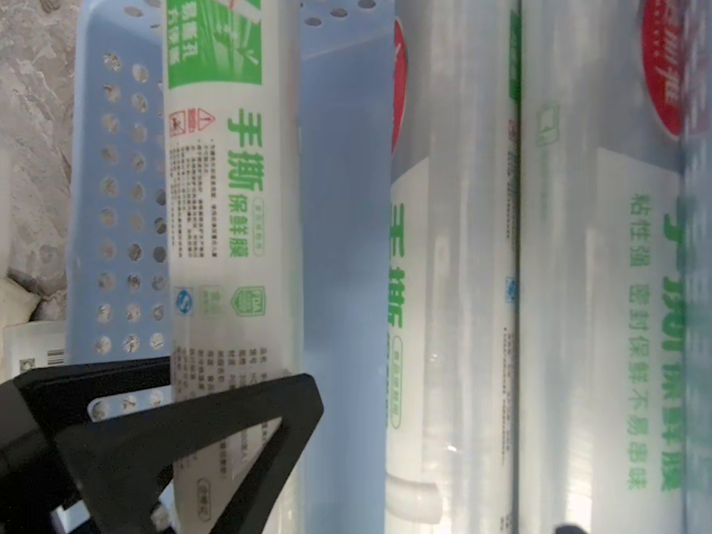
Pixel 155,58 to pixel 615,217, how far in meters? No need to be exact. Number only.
0.24
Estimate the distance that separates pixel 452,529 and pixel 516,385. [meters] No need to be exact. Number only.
0.05
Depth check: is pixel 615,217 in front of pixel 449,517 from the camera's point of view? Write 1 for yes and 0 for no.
1
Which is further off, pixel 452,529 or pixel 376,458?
pixel 376,458
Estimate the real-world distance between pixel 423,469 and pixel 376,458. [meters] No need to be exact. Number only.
0.06
